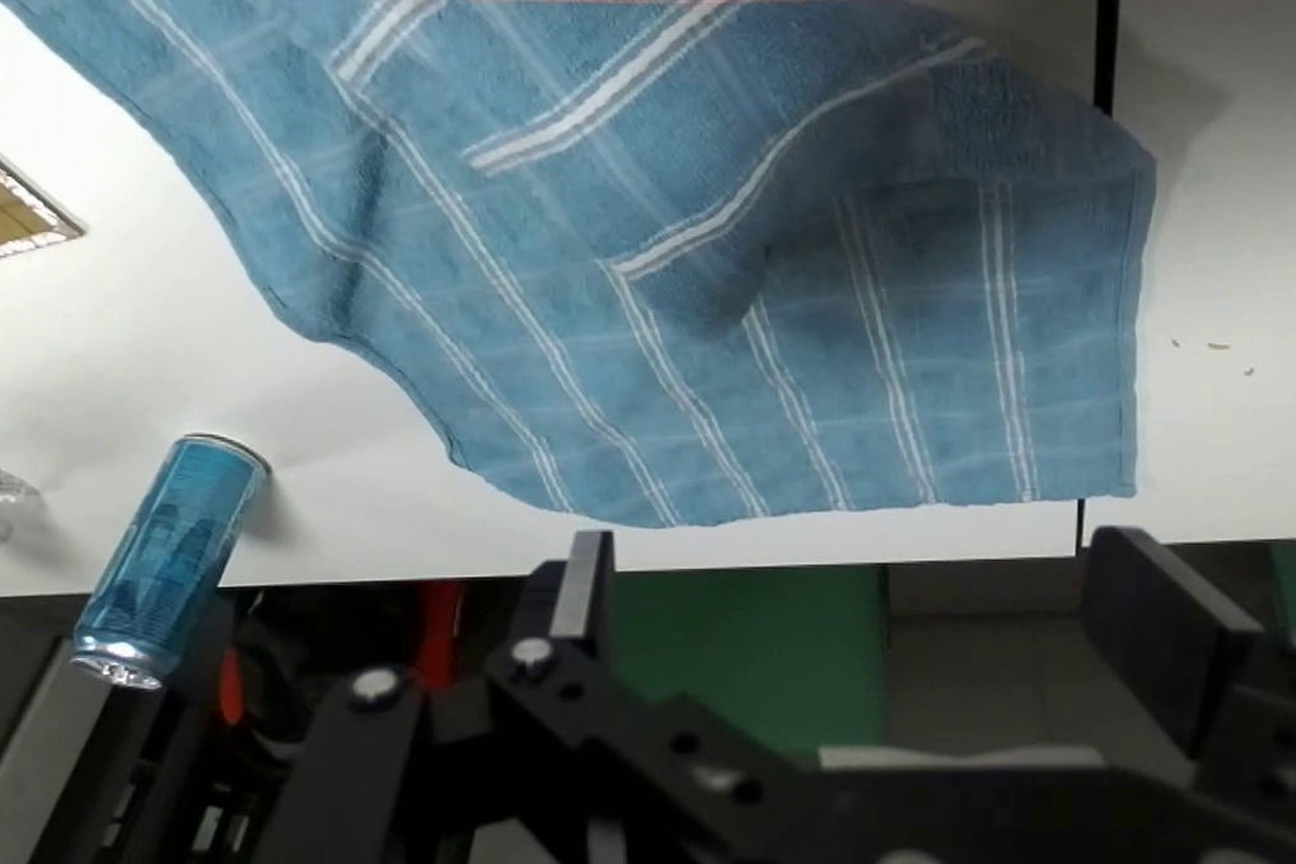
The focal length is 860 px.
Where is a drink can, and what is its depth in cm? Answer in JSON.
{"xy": [159, 584], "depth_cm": 55.3}
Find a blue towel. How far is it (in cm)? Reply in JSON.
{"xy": [719, 241], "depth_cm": 32.0}
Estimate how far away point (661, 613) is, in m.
1.107
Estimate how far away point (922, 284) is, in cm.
39.2
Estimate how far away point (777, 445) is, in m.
0.514
